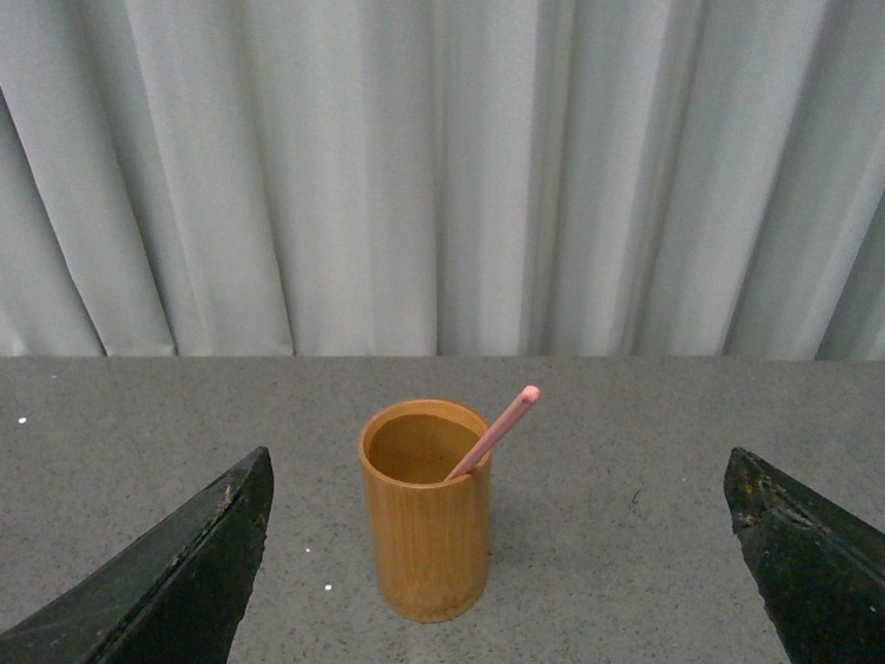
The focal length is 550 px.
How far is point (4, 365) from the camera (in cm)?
63.8
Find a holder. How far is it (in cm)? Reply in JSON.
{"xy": [426, 508], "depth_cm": 31.7}
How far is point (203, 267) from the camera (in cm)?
59.0
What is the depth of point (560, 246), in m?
0.65
